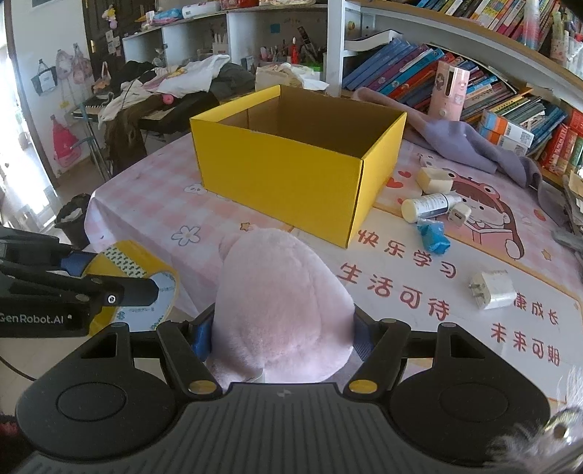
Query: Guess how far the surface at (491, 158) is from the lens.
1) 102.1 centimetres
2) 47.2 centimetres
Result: 2
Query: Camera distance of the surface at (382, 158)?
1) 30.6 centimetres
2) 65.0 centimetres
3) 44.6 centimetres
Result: 1
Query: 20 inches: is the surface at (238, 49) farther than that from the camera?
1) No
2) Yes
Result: 2
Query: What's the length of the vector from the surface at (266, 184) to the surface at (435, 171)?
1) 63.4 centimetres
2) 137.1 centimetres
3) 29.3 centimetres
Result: 3
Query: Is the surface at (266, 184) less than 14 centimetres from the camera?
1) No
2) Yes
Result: 1
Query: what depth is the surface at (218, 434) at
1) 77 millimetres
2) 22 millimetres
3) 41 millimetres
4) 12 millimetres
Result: 3
